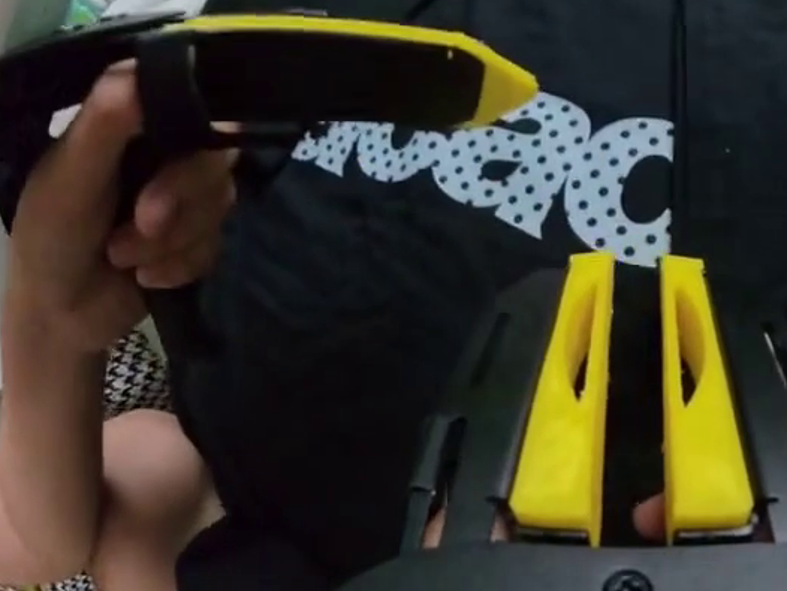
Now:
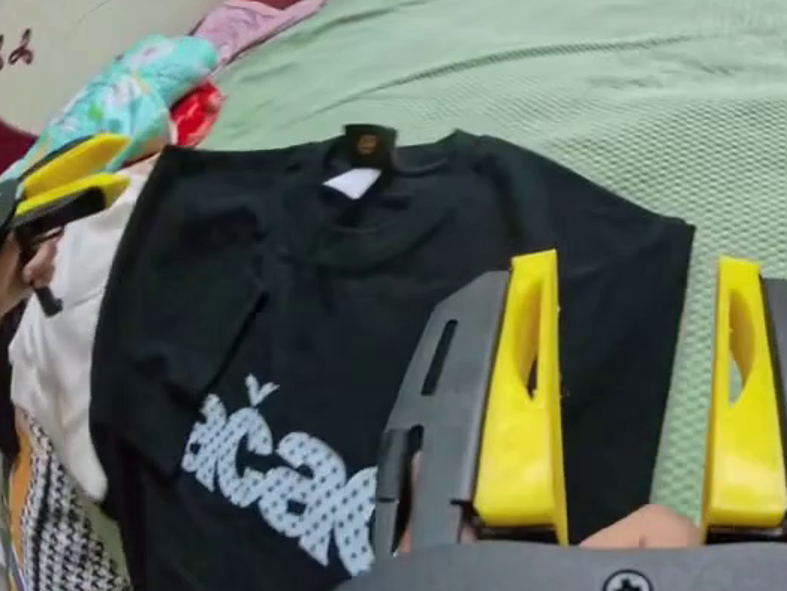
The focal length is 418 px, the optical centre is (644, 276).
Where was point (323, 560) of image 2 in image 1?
[536, 231]
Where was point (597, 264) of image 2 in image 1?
out of view
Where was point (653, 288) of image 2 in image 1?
out of view
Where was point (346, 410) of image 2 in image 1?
[590, 68]
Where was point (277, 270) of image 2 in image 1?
out of view
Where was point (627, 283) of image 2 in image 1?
out of view
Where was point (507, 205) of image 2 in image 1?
out of view
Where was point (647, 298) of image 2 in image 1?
out of view
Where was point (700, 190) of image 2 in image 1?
out of view
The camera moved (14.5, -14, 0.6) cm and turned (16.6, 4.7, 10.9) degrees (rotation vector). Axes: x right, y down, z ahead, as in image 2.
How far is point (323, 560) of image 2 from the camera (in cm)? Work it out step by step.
Match in image 1: (536, 231)
Lens distortion: too large to triangulate
Depth ≈ 19.3 cm
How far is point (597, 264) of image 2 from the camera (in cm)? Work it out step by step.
Match in image 1: out of view, so can't triangulate
Depth ≈ 28.3 cm
